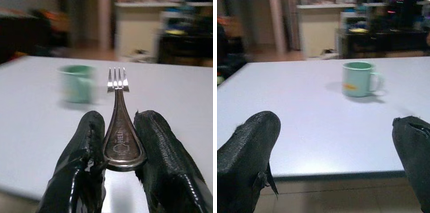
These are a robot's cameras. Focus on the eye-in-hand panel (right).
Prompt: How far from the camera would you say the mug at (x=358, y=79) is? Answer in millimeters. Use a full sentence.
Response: The depth of the mug at (x=358, y=79) is 473 millimeters.

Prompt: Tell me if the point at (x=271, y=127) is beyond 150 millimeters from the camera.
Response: no

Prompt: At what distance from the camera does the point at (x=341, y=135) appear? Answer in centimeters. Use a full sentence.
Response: The range from the camera to the point at (x=341, y=135) is 34.8 centimeters.

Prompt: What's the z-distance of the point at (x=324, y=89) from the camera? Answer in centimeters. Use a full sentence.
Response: In camera coordinates, the point at (x=324, y=89) has a depth of 55.6 centimeters.

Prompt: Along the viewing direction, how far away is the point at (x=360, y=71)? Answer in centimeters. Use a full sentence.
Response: In this image, the depth of the point at (x=360, y=71) is roughly 46.1 centimeters.

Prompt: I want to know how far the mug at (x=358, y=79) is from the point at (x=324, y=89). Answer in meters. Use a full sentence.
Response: In the real scene, the mug at (x=358, y=79) and the point at (x=324, y=89) are separated by 0.122 meters, point to point.

